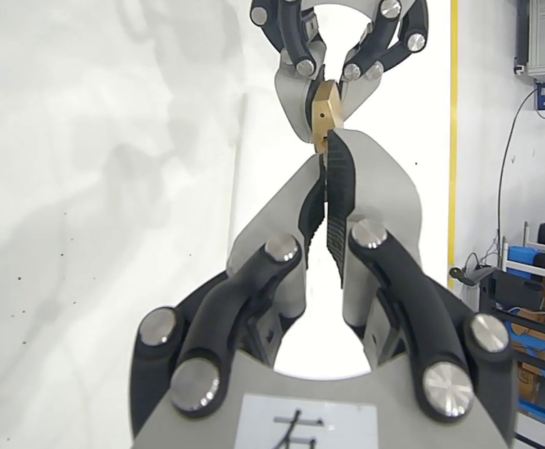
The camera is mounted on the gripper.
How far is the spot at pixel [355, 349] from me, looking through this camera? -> About 41.6 cm.
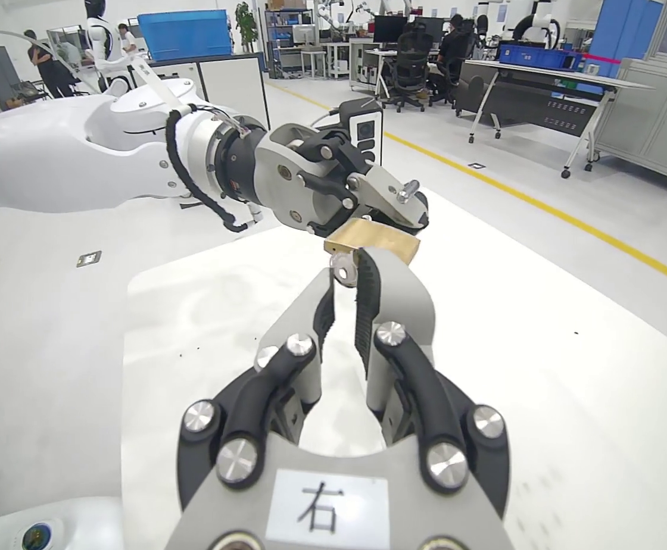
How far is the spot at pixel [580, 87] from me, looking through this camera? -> About 209.0 cm.
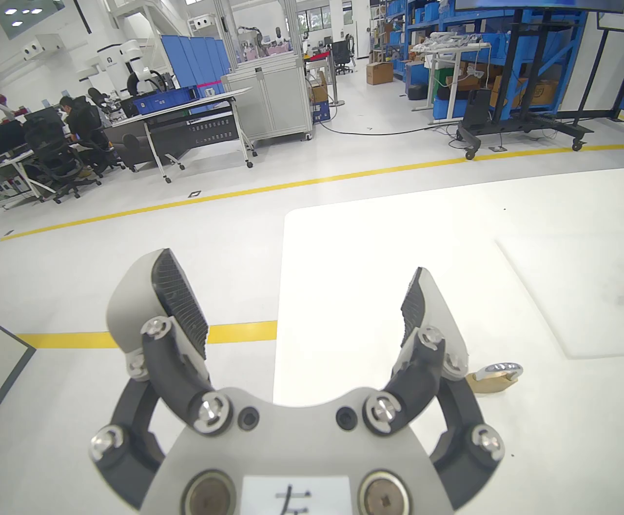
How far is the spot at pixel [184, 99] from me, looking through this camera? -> About 228.1 cm.
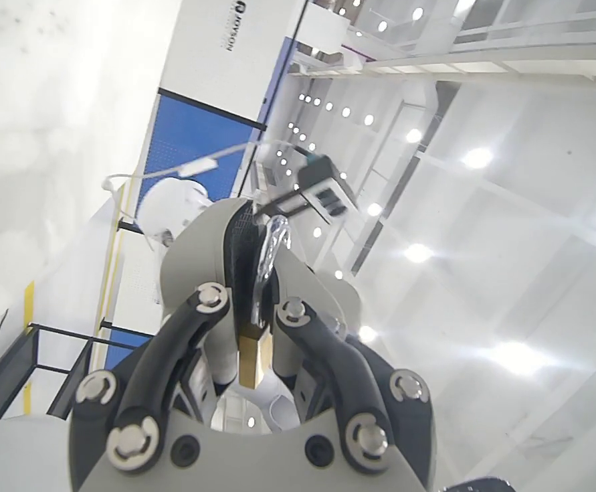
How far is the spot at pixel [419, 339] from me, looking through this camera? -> About 870.1 cm.
